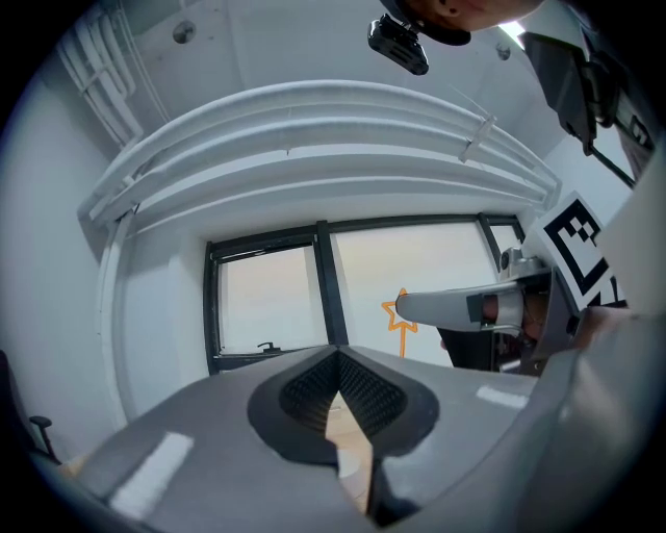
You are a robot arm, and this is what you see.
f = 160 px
The spot at pixel 466,176 has a depth from the camera of 40.1 inches.
Taking depth into account, the spot at pixel 475,262 and the spot at pixel 191,279 are 87.1 inches apart.
In the depth comparison of the spot at pixel 191,279 and the spot at pixel 420,224, the closer one is the spot at pixel 191,279.
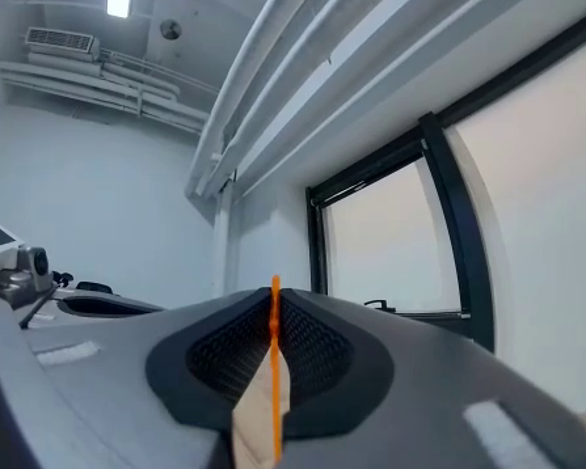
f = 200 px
The spot at pixel 358,270 has a depth from the camera of 42.4 inches.
Taking depth into account, the spot at pixel 257,228 and the spot at pixel 173,195 are 40.3 inches apart.
In the depth comparison of the spot at pixel 333,273 and the spot at pixel 379,284, the closer one is the spot at pixel 379,284.
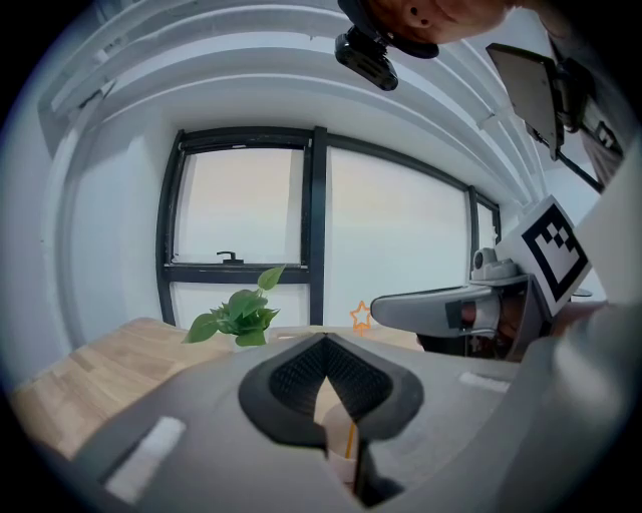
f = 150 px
The spot at pixel 252,155 has a depth from the camera of 28.6 inches.
Taking depth into account, the spot at pixel 332,153 and the spot at pixel 231,152 are 24.1 inches apart.
In the depth comparison of the spot at pixel 200,249 and the spot at pixel 332,153, the closer one is the spot at pixel 200,249.
